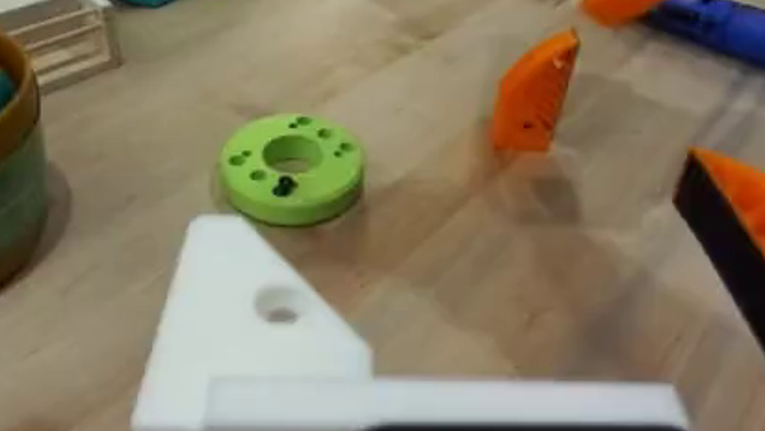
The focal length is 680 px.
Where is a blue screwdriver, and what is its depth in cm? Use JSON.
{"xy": [756, 32], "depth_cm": 56.5}
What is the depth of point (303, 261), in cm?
37.6
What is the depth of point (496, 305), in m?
0.362
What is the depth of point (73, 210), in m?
0.395
